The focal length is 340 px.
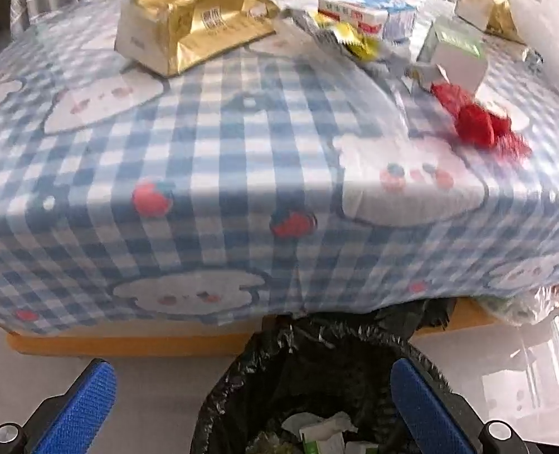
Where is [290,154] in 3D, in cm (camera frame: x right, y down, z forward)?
(0.7, -4.2, 19.4)

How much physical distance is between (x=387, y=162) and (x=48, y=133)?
0.237 meters

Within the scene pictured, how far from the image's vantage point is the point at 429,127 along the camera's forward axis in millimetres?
226

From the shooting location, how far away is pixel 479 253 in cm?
24.8

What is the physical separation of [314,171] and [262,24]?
212 millimetres

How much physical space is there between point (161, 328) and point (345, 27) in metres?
0.371

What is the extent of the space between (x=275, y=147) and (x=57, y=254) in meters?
0.154

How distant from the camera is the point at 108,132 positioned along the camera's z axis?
0.205 m

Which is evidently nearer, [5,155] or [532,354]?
[5,155]

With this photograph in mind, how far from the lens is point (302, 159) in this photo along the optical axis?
0.629ft

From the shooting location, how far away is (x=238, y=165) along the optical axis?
0.186 meters

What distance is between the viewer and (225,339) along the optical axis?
0.414 meters

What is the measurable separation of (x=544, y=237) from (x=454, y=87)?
15.1 cm

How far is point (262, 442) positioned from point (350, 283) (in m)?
0.305

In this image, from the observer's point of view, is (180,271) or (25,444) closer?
(25,444)

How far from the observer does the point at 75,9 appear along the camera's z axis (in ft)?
1.524

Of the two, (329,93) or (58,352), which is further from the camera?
(58,352)

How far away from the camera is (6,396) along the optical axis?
47.1 cm

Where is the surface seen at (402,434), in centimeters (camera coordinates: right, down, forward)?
(16.5, 25.9, 36.2)

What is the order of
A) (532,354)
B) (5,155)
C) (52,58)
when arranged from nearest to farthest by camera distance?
(5,155), (52,58), (532,354)

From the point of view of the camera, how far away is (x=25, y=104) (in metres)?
0.241

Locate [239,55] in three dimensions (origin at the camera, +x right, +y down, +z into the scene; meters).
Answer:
(-0.032, -0.152, 0.275)

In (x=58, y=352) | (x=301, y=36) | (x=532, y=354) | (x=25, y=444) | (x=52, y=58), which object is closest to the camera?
(x=25, y=444)
